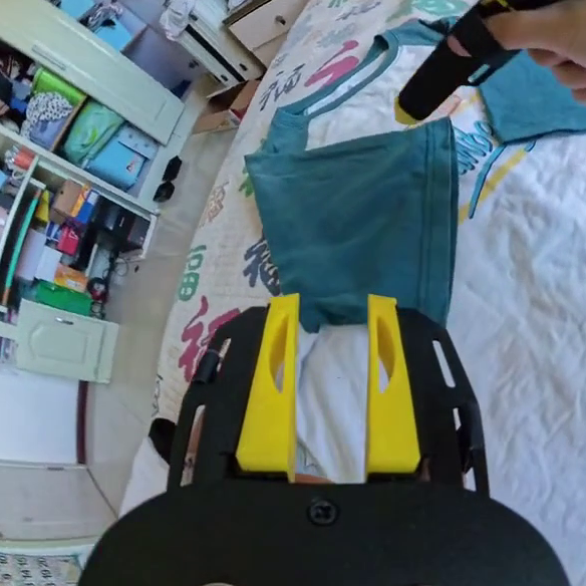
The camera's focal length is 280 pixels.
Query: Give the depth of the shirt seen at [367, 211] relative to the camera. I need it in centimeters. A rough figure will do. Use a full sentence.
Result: Along the camera's viewing axis, the shirt seen at [367, 211] is 24 centimeters out.
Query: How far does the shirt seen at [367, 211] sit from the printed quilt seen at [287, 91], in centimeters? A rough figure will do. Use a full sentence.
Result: The shirt seen at [367, 211] lies at a distance from the printed quilt seen at [287, 91] of about 34 centimeters.
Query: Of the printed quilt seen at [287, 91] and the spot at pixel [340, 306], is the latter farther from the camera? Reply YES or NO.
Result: NO.
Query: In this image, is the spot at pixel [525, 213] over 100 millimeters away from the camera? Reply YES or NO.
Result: YES.
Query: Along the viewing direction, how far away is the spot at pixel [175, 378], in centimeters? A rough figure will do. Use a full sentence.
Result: The estimated depth of the spot at pixel [175, 378] from the camera is 36 centimeters.
